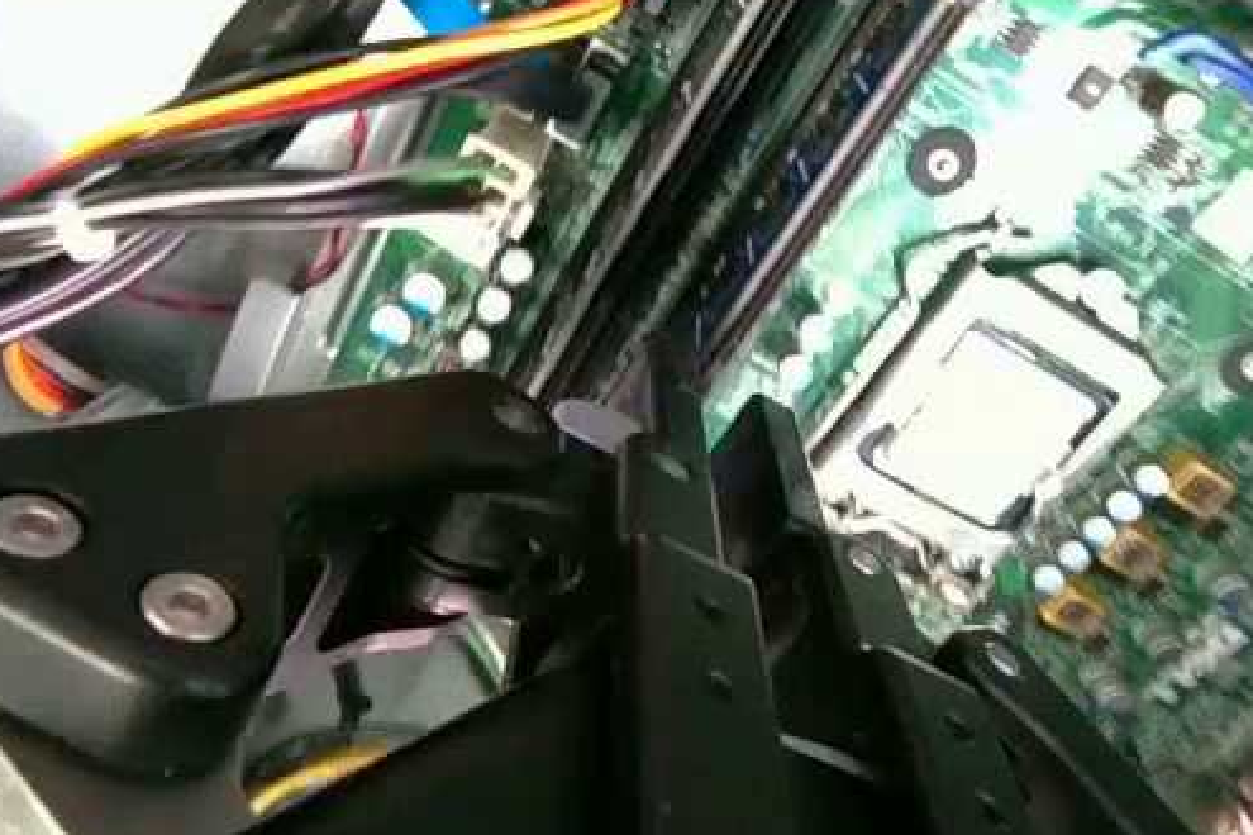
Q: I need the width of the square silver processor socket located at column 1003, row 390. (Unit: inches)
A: 2.2
